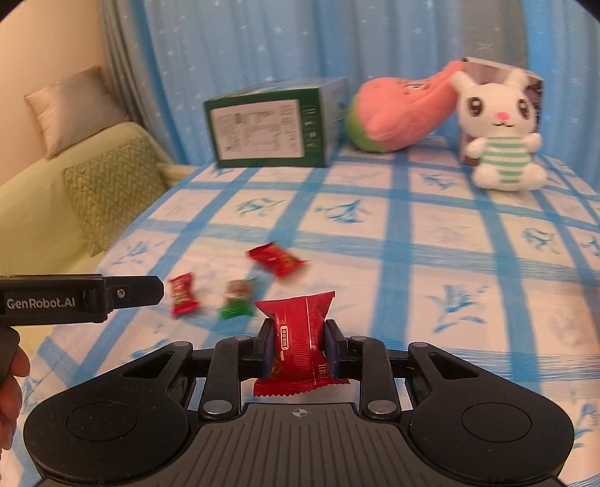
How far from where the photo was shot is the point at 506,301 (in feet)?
0.640

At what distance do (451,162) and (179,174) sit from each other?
1002 millimetres

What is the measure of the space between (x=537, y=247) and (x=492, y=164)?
136 mm

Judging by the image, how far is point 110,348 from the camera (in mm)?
208

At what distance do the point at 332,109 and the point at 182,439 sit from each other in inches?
18.18

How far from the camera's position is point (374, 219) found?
0.301 m

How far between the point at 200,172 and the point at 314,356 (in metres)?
0.446

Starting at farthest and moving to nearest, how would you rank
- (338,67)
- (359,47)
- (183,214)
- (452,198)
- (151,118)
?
(151,118)
(338,67)
(359,47)
(183,214)
(452,198)

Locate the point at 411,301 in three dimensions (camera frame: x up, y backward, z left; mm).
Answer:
(-34, -214, -92)

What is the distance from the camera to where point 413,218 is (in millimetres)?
295

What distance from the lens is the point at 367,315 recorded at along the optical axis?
0.693 ft

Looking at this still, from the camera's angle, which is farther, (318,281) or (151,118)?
(151,118)

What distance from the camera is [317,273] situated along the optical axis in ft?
0.827

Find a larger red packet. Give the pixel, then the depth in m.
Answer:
(276, 259), 0.252 m

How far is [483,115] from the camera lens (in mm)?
280

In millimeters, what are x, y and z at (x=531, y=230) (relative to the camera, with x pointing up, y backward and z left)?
(35, -252, -282)

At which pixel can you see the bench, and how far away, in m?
(413,240), 0.268 m

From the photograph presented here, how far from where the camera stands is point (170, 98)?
0.982 m

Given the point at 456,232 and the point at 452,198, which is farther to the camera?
the point at 452,198
